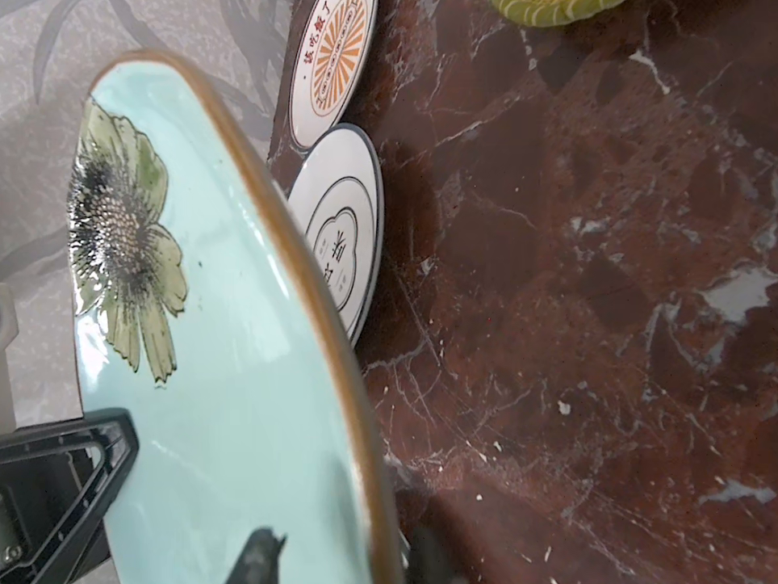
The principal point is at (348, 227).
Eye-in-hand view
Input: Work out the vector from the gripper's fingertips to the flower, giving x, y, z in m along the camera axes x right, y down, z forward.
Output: (-0.070, -0.046, 0.092)
